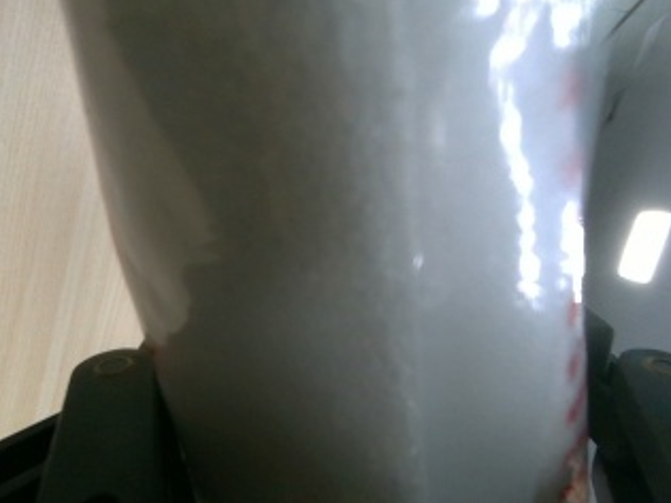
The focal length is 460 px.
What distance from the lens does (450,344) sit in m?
0.062

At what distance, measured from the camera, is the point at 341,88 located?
0.176ft

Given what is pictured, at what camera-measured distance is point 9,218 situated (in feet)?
0.604

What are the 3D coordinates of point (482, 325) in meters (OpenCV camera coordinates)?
(0.020, 0.010, 0.063)

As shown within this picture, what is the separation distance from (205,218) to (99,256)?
0.214 meters

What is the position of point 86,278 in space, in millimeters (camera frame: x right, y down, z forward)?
(-132, 14, 238)

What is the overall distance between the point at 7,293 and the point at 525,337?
212 mm

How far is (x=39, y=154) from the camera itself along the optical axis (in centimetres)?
19.0

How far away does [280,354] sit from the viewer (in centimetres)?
6.1

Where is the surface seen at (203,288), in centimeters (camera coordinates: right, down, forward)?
(-1.8, 0.5, 6.2)

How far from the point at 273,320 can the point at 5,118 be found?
173mm

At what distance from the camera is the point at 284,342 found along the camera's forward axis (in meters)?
0.060

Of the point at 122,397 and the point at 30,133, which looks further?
the point at 30,133

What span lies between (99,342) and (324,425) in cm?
24.6

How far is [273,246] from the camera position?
58 mm

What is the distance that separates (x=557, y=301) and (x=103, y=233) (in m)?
0.234

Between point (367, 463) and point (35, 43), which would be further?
point (35, 43)

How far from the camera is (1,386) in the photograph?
204 mm

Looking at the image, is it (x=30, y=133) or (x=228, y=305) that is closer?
(x=228, y=305)

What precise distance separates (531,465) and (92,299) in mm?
243

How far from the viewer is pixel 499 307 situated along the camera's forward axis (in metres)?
0.064
